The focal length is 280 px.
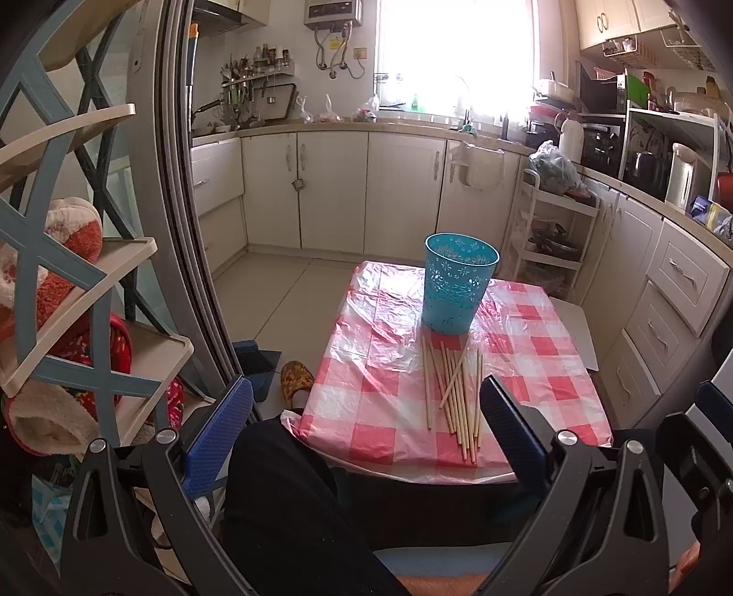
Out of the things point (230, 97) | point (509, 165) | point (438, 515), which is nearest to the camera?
point (438, 515)

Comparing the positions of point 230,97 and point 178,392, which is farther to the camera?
point 230,97

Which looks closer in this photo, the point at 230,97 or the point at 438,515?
the point at 438,515

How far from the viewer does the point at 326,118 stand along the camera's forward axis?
1332 mm

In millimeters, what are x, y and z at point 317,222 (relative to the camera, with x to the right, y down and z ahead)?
(-259, -417, 1505)

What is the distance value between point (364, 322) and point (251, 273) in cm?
118.3

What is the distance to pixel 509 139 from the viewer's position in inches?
58.15

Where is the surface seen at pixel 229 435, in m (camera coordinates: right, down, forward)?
(-0.049, 0.050, 0.085)

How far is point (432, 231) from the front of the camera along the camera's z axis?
1407mm

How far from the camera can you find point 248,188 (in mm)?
1447

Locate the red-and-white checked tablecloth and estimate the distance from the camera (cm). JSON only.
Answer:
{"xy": [367, 394], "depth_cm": 39.7}

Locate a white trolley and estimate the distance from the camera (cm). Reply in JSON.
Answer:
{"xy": [555, 261], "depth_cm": 107.4}

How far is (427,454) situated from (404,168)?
1260 millimetres

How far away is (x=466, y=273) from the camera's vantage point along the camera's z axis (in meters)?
0.43

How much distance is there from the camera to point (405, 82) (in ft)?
4.77

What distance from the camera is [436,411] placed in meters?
0.38

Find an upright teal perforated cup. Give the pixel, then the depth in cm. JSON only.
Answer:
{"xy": [459, 285], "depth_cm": 44.6}

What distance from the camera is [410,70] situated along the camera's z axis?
139.7cm

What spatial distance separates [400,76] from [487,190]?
102.6 cm

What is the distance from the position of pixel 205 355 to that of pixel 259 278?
3.439ft
